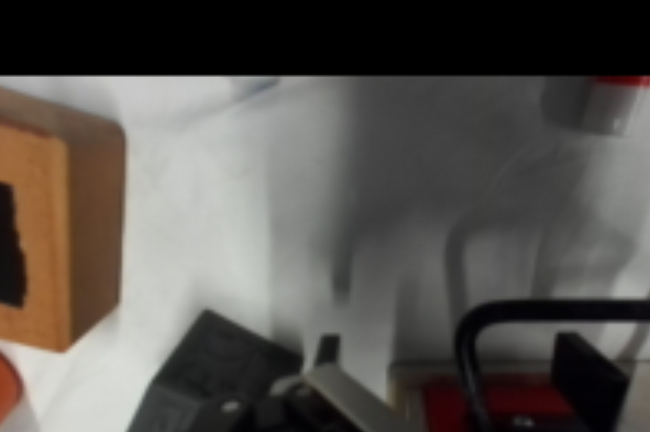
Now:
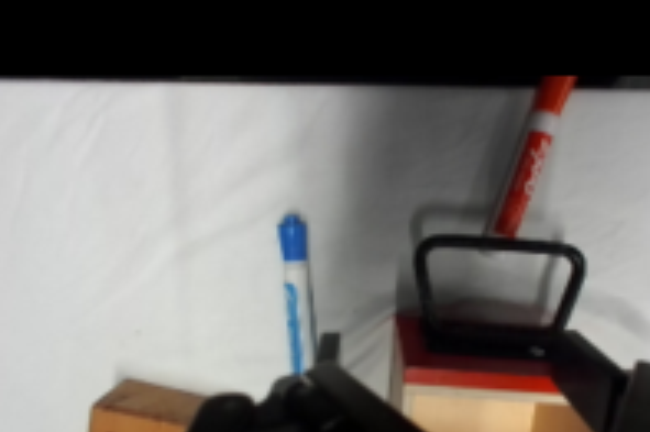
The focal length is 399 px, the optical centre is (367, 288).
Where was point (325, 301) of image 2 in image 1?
out of view
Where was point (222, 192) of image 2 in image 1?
out of view
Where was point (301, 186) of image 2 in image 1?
out of view
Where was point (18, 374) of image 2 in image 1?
out of view
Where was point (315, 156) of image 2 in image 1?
out of view
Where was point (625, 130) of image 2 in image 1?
out of view
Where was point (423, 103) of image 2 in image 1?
out of view
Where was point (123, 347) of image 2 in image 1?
out of view
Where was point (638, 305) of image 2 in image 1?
out of view
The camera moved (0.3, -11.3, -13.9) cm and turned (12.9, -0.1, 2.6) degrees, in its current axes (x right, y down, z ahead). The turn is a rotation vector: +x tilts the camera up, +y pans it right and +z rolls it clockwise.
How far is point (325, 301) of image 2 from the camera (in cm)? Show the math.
Same point in image 1: out of view, so can't triangulate
Depth by eye ≈ 28.9 cm
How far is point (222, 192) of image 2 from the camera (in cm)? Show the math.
Same point in image 1: out of view, so can't triangulate
Depth by eye ≈ 27.2 cm
